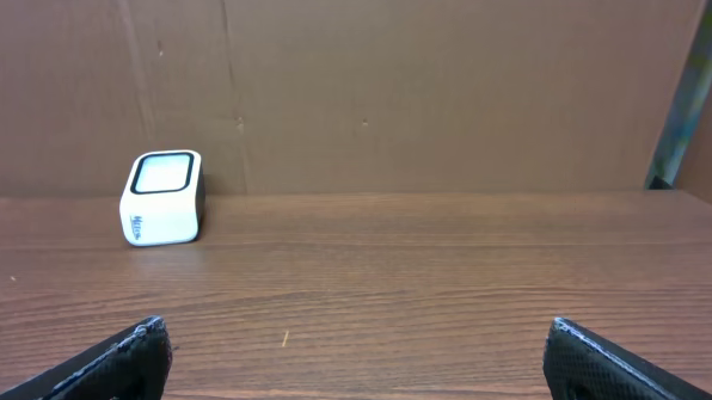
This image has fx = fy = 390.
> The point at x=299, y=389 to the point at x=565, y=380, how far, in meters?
0.257 meters
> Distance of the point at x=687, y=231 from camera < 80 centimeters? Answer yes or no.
yes
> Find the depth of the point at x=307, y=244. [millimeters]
502 millimeters
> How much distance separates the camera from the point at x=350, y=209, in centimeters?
59.5 centimeters
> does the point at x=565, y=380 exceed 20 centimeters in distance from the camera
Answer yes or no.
no
